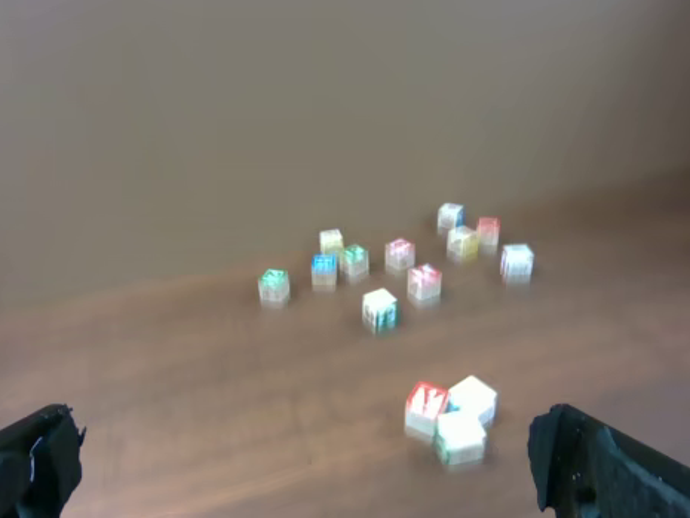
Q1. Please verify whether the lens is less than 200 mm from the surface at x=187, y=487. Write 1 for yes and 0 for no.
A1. 0

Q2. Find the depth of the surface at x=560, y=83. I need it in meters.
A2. 0.737 m

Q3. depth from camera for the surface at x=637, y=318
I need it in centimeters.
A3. 55.7 cm

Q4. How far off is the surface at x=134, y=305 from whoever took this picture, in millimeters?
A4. 629 mm

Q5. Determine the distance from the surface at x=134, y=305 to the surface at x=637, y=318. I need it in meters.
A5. 0.614 m

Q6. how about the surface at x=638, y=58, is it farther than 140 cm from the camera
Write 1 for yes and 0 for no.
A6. 0

